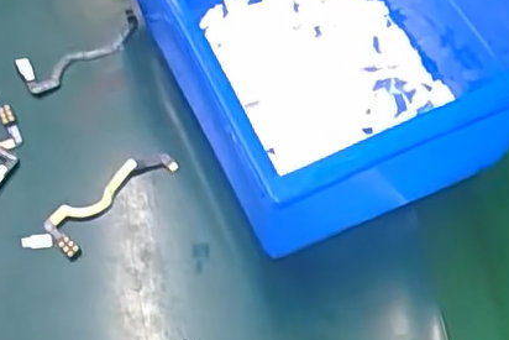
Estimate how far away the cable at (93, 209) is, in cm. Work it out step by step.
Endpoints: (21, 245), (178, 164)
Physical span ~ 6.5 cm
Span in the image = sqrt((178 - 21)**2 + (245 - 164)**2) = 177 px
Focal length ~ 740 px
Depth = focal length * physical span / span in the image = 740 * 6.5 / 177 = 27.2 cm
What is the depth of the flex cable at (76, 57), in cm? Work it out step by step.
Endpoints: (21, 79), (139, 25)
Physical span ~ 5.3 cm
Span in the image = sqrt((139 - 21)**2 + (79 - 25)**2) = 130 px
Depth = focal length * physical span / span in the image = 740 * 5.3 / 130 = 30.2 cm
